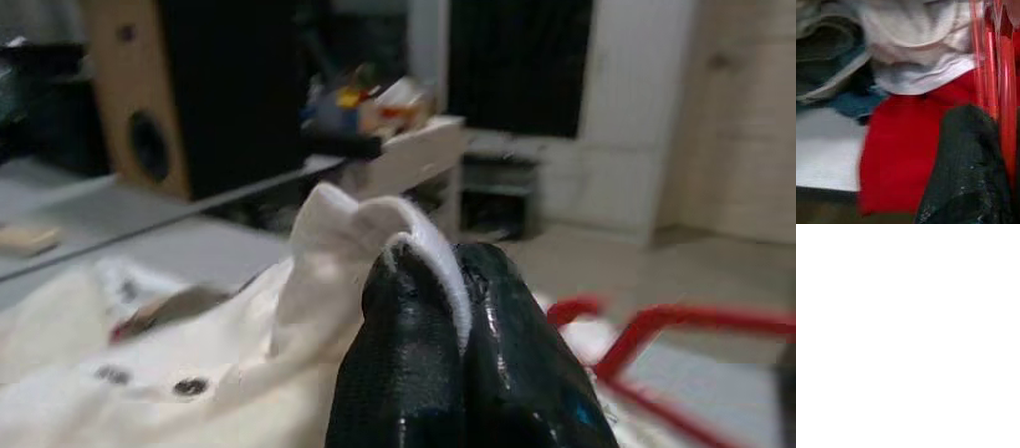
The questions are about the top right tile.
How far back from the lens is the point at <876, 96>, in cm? 38.6
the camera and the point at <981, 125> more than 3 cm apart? yes
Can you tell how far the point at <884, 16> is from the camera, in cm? 34.6
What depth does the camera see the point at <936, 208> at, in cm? 6.2
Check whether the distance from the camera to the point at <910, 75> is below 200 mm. no
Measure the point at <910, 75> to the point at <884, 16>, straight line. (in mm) 60
